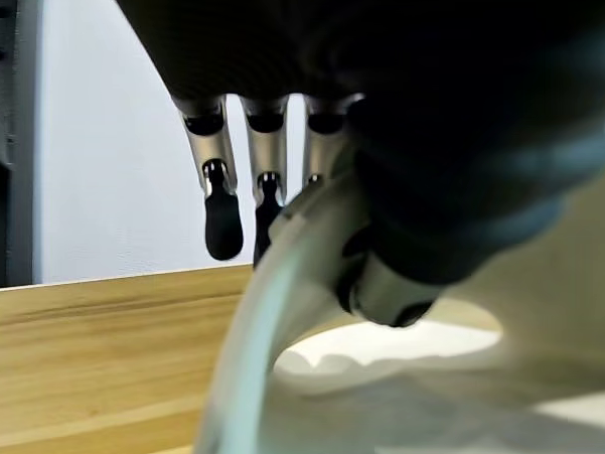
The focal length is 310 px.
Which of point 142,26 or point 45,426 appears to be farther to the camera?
point 45,426

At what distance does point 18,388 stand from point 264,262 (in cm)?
9.4

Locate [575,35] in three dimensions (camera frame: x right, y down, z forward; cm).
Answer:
(3.5, -2.5, 4.0)

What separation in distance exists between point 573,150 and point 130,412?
131 mm

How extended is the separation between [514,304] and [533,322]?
0.044 feet

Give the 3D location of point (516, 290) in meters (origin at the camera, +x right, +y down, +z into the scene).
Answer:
(0.084, 0.025, 0.120)

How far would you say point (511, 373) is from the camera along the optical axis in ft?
0.395

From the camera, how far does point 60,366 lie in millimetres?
101

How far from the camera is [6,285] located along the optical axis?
0.145m

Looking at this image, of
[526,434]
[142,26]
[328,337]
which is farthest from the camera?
[526,434]

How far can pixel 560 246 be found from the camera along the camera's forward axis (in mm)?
113

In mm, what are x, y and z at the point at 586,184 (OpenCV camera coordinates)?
(87, -13, 94)

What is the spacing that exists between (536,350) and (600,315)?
27 mm

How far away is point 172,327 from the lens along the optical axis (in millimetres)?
80

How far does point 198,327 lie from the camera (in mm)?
80

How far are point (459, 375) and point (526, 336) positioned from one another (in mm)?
38

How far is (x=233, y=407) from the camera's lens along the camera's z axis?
0.158 feet

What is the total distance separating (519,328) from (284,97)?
0.131m

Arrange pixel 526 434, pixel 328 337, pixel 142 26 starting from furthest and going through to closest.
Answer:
pixel 526 434 > pixel 328 337 > pixel 142 26

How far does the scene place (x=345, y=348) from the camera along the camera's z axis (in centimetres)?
8.2

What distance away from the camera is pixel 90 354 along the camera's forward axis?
0.104 metres

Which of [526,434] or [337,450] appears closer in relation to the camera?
[337,450]

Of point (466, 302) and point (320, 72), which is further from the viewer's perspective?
point (466, 302)
